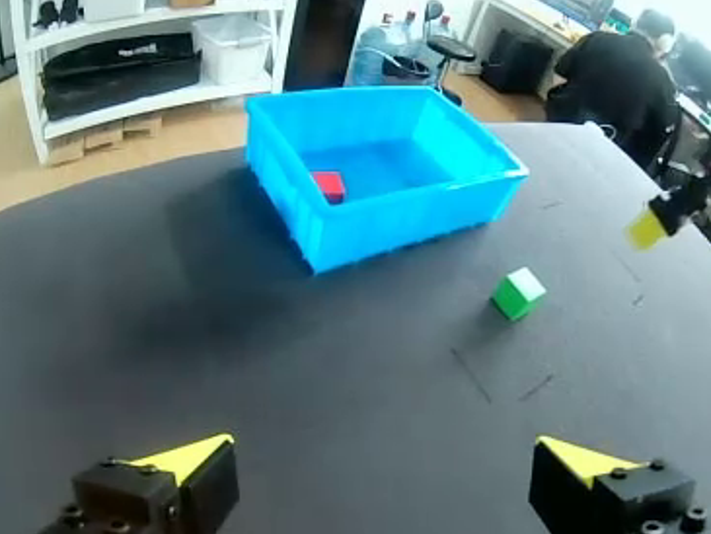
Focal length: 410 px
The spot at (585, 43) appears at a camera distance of 1448 millimetres.
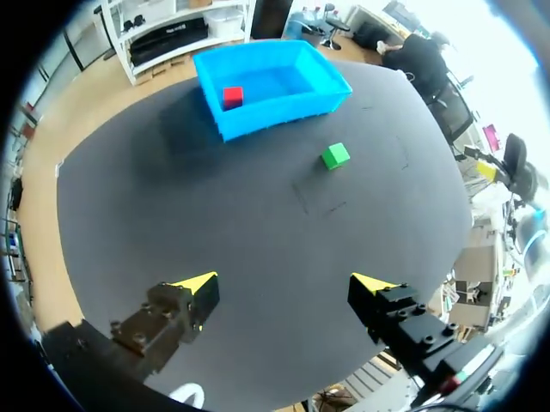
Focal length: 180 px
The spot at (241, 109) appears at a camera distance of 191 millimetres.
